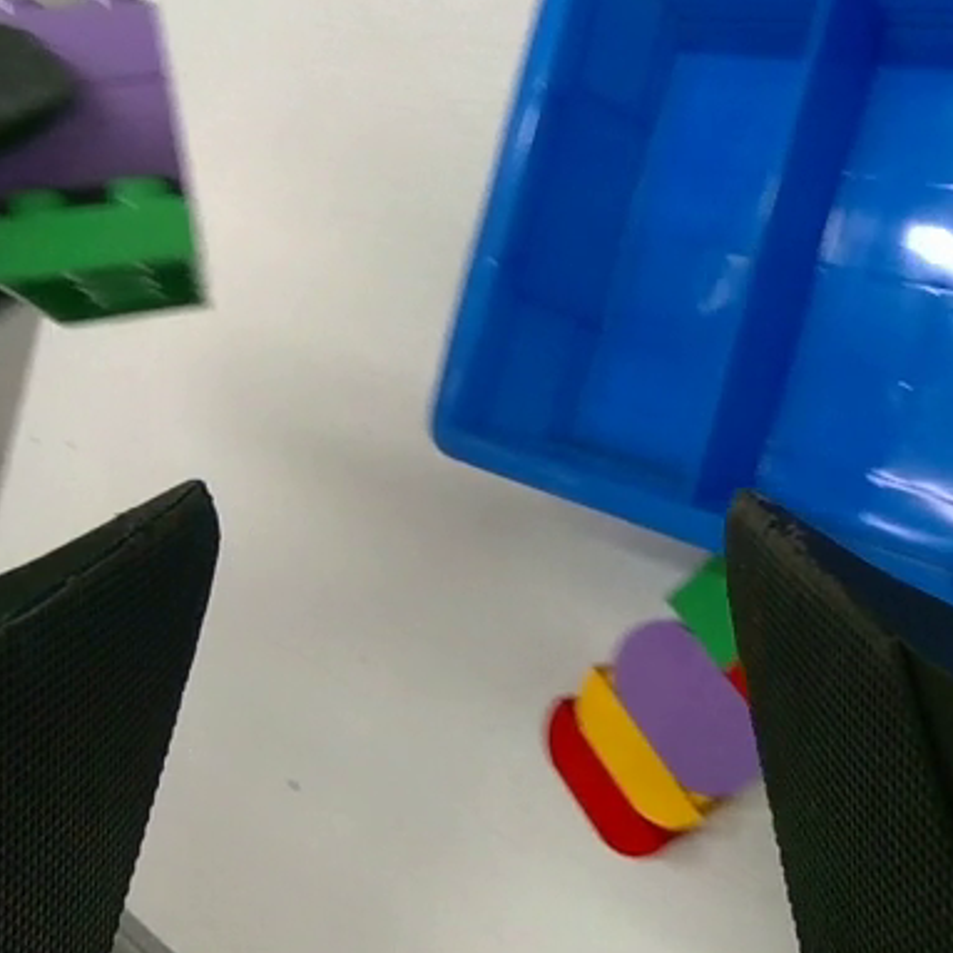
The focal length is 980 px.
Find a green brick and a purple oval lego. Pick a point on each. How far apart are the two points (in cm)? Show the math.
Green brick: at (697, 600), depth: about 33.5 cm
Purple oval lego: at (675, 692), depth: about 33.7 cm
Gap in the image plane: about 3.3 cm
Depth gap = 33.7 - 33.5 = 0.2 cm
Total distance = sqrt(gap in the image plane^2 + depth gap^2) = sqrt(3.3^2 + 0.2^2) = 3.3 cm
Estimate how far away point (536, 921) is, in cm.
39.2
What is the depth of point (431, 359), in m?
0.454
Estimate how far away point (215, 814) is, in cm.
50.2
